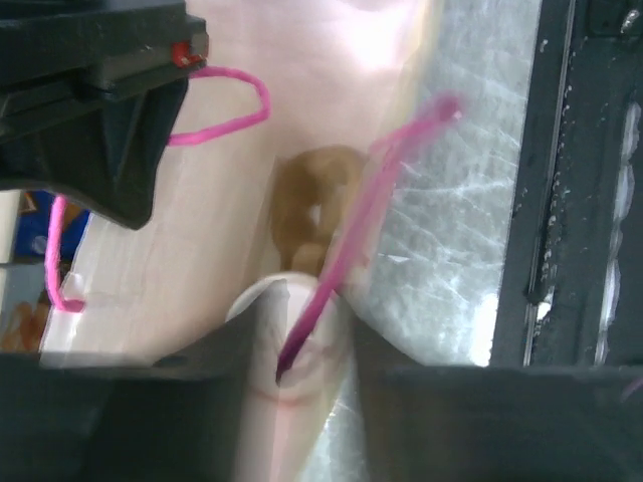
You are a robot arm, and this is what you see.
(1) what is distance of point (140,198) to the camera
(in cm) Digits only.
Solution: 16.3
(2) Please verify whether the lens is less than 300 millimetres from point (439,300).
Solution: no
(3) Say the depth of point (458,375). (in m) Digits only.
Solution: 0.063
